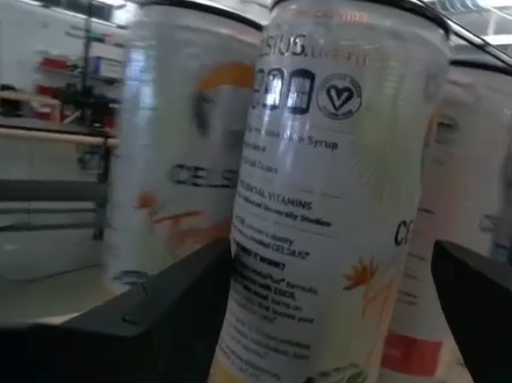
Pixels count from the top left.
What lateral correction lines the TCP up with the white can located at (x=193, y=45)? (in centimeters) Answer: 4.7 cm to the left
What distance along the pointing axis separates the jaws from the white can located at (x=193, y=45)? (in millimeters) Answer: roughly 34 mm
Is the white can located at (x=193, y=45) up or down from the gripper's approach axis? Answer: up
